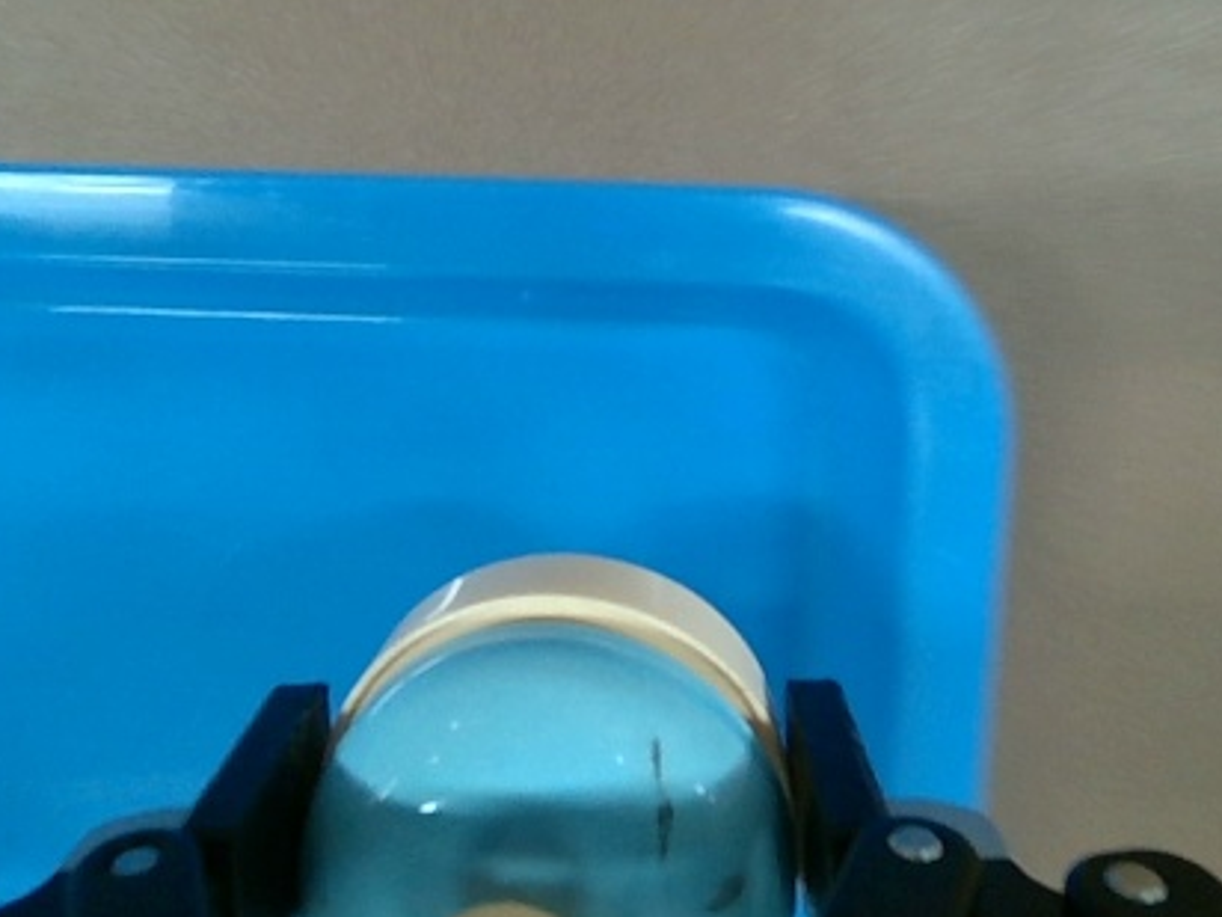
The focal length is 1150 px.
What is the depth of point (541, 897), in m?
0.119
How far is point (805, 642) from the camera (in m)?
0.197
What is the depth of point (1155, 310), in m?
0.193
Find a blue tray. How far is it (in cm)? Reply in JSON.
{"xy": [120, 425], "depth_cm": 19.6}
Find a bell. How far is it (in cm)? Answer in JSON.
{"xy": [553, 799], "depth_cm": 12.2}
